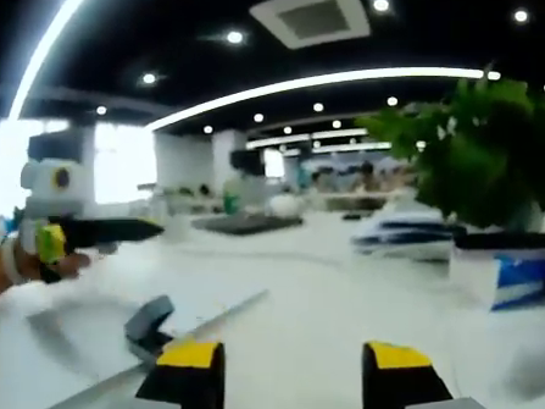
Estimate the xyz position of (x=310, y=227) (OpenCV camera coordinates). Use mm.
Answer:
(108, 65, 732)

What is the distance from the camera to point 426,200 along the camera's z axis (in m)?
0.300

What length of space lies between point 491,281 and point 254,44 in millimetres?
3527

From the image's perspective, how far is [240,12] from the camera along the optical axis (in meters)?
2.249

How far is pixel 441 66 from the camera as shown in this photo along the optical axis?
9.360 ft

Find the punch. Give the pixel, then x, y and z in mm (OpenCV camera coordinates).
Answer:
(149, 321), at (-80, 72, 140)

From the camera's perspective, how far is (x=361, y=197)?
306.3 cm

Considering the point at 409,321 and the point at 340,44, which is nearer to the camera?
the point at 409,321

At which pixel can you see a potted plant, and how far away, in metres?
(495, 156), 0.186 metres

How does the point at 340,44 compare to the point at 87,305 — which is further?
the point at 340,44

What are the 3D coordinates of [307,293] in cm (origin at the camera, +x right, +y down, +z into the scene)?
(3.9, 9.8, 27.3)

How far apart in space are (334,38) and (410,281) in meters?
2.974

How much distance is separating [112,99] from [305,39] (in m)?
3.284

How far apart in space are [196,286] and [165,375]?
26.0 centimetres

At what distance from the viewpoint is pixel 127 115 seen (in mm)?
4411

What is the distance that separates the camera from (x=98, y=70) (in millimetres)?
2731

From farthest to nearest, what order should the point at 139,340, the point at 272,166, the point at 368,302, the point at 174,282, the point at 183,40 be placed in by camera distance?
1. the point at 272,166
2. the point at 183,40
3. the point at 174,282
4. the point at 368,302
5. the point at 139,340

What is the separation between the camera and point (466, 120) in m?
0.249

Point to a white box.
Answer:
(512,272)

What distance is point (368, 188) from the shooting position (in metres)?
3.405
